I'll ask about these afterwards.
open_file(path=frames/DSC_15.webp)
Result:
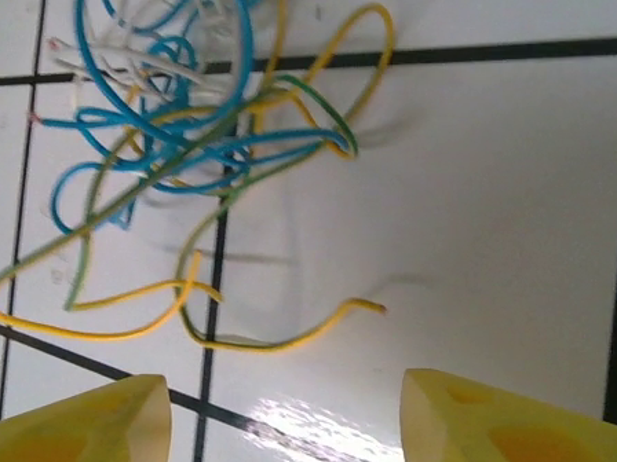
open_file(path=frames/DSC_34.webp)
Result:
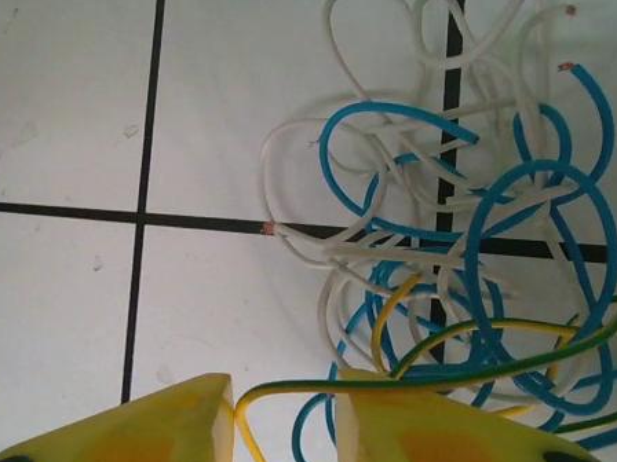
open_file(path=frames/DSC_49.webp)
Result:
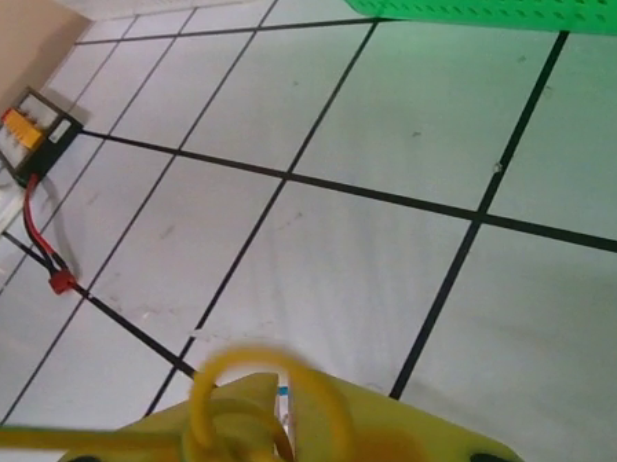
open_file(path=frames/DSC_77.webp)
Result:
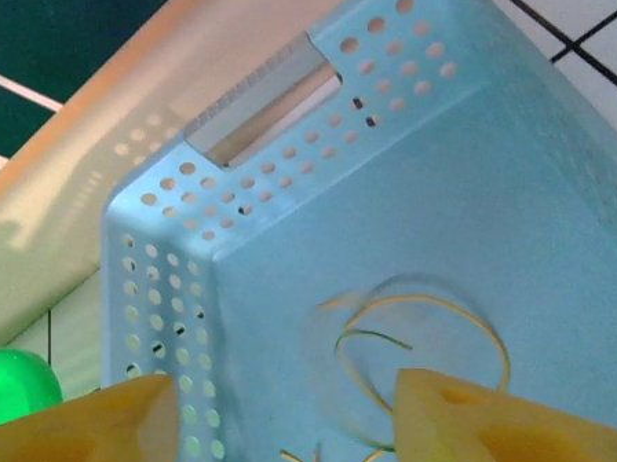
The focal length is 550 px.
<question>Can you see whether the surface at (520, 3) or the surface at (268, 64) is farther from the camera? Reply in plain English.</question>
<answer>The surface at (520, 3) lies farther out.</answer>
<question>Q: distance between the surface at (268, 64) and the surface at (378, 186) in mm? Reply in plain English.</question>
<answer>Around 87 millimeters, point to point.</answer>
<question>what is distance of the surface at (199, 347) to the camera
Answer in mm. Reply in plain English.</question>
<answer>Around 285 millimeters.</answer>
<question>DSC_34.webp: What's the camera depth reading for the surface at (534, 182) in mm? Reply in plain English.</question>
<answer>Maybe 123 millimeters.</answer>
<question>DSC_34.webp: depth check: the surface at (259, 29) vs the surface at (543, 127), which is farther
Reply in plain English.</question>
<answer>That's the surface at (259, 29).</answer>
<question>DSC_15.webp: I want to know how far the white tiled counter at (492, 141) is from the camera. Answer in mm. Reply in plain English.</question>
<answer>Somewhere near 121 millimeters.</answer>
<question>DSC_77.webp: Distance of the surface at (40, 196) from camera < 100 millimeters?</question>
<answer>No.</answer>
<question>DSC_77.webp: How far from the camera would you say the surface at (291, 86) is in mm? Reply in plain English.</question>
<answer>It's roughly 255 millimeters from the lens.</answer>
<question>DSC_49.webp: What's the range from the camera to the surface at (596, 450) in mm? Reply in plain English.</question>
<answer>It's about 146 millimeters away.</answer>
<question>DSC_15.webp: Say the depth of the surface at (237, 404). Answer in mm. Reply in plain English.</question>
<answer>Roughly 152 millimeters.</answer>
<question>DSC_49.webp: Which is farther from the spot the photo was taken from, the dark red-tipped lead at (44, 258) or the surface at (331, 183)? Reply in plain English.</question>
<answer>The dark red-tipped lead at (44, 258).</answer>
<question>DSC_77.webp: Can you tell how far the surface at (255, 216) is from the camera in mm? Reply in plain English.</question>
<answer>I'd say 308 millimeters.</answer>
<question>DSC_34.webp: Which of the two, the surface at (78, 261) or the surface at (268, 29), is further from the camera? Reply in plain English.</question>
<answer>It's the surface at (78, 261).</answer>
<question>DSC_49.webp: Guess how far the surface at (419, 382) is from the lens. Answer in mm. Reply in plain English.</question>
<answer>It's roughly 179 millimeters from the lens.</answer>
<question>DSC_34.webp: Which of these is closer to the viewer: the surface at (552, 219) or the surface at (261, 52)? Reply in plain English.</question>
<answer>The surface at (552, 219), I think.</answer>
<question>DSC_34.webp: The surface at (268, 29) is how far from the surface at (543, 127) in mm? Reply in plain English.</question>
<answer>Straight line: 84 millimeters.</answer>
